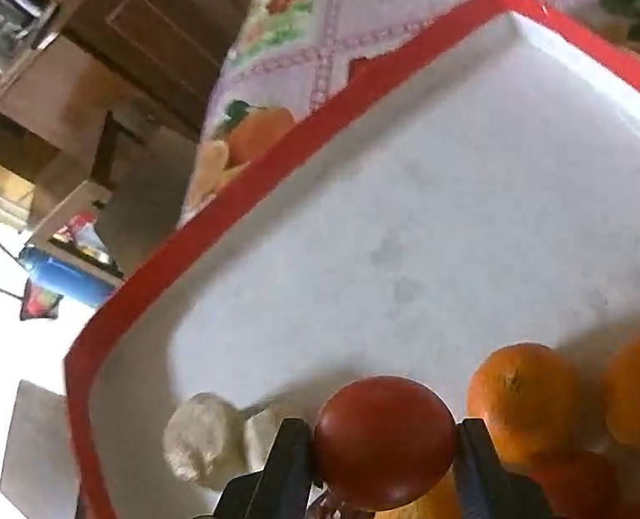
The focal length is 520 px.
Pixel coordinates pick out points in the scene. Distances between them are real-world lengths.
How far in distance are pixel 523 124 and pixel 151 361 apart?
0.211 m

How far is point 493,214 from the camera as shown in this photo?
190mm

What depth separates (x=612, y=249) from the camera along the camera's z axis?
160 mm

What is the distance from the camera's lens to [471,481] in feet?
0.295

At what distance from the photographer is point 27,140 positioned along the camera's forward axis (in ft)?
5.605

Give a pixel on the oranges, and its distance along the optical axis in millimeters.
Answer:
[524,400], 129 millimeters

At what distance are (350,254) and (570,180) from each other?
95 mm

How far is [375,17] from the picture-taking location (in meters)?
0.286

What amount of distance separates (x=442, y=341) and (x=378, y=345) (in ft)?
0.083

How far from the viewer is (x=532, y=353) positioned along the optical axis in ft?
0.446

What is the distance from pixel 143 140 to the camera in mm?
1319

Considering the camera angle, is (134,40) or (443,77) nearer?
(443,77)

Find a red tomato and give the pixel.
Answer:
(383, 442)

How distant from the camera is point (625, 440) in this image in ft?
0.388

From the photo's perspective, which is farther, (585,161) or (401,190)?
(401,190)

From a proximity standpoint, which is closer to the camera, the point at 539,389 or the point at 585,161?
the point at 539,389

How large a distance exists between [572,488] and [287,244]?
0.533 ft

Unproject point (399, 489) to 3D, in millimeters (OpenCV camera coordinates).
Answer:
(16, 49, 101)

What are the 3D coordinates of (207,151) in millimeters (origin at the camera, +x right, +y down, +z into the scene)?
(-70, -67, 309)
